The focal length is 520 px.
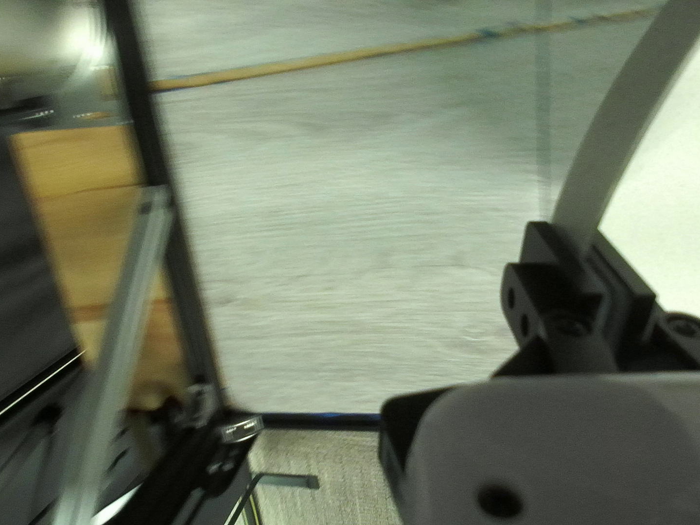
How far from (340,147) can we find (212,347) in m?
0.241

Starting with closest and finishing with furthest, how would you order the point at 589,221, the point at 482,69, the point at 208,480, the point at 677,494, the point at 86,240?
the point at 677,494 < the point at 589,221 < the point at 482,69 < the point at 208,480 < the point at 86,240

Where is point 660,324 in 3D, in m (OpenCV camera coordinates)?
(0.068, 0.014, 0.115)

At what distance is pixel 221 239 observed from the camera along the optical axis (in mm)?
476

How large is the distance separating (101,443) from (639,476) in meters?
0.352

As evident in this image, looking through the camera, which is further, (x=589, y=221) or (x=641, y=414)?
(x=589, y=221)

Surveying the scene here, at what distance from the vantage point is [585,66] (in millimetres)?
357

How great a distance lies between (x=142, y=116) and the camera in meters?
0.451

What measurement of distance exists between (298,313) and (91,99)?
0.259m

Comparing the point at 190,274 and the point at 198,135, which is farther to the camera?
the point at 190,274

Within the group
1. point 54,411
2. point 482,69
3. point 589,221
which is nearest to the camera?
point 589,221

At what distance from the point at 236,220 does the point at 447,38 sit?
0.752ft

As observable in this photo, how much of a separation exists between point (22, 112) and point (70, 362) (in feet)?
1.973

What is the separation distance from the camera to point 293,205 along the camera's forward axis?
1.466 ft

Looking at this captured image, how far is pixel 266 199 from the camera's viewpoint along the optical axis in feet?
1.479

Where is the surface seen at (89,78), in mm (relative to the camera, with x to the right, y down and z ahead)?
(-221, -156, 445)

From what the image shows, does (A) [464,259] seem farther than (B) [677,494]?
Yes

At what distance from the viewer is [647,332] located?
11.9cm

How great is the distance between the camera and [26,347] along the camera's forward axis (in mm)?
847

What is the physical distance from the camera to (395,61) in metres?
0.387

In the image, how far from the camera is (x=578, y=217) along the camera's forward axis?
0.138m

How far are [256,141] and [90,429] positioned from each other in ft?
0.809

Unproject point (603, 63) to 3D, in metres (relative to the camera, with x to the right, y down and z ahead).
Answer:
(0.171, -0.135, 0.354)
